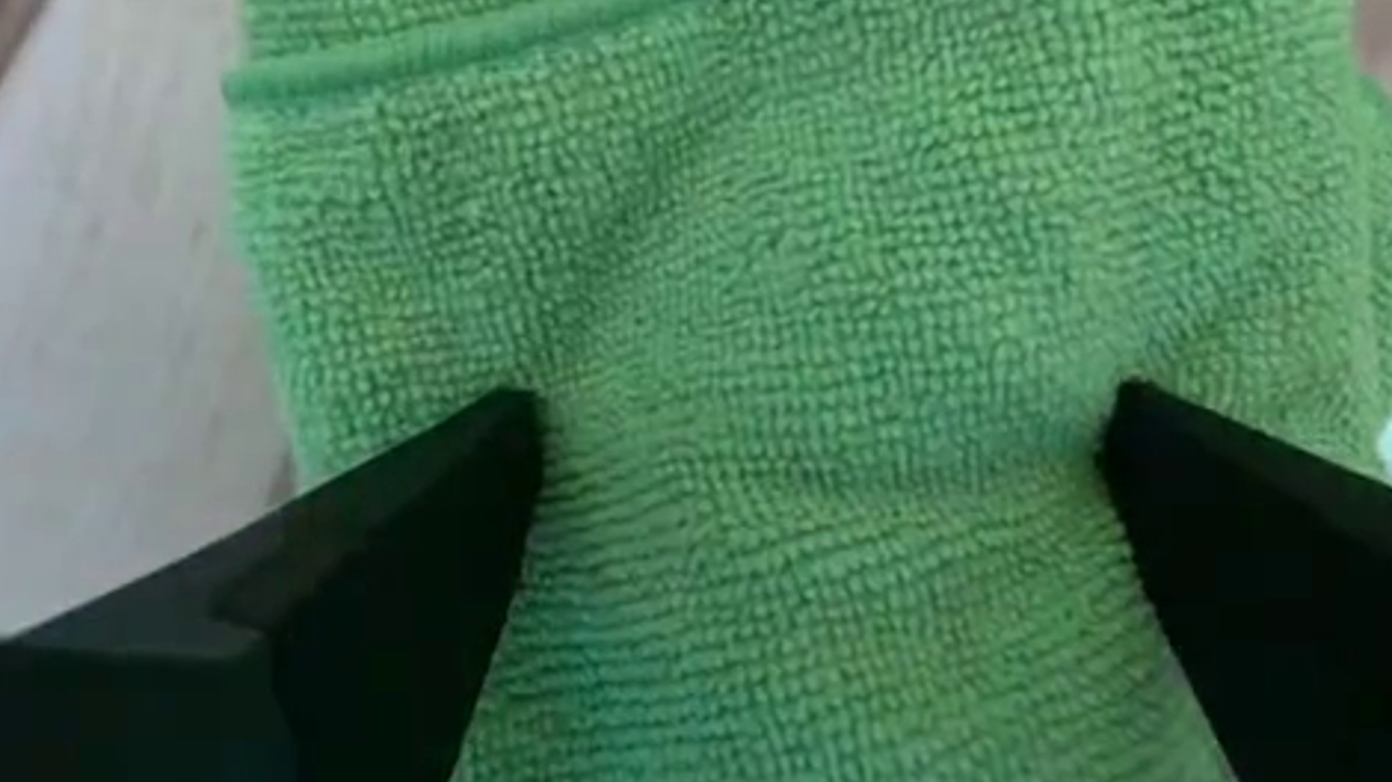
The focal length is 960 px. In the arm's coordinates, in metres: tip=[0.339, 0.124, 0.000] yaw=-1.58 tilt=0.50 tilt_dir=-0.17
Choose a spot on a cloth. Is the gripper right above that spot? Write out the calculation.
Cloth: pixel (804, 279)
Where the gripper would land: (837, 442)
Error right in the picture ≈ -0.006 m
Error up in the picture ≈ 0.017 m
Picture right, in the arm's axes = (cos(yaw), sin(yaw)) = (cos(-1.58), sin(-1.58)) = (-0.009, -1.000)
Picture up, in the arm's axes = (-sin(yaw), cos(yaw)) = (1.000, -0.009)
Move = error right × picture right + error up × picture up = -0.006 × (-0.009, -1.000) + 0.017 × (1.000, -0.009) = (0.017, 0.006) m
New position = tip + move = (0.339, 0.124) + (0.017, 0.006) = (0.356, 0.130) m
Length of the move = √(0.017² + 0.006²) = 0.018 m
Lined up (within 0.02 m)? 0.018 < 0.02, so yes
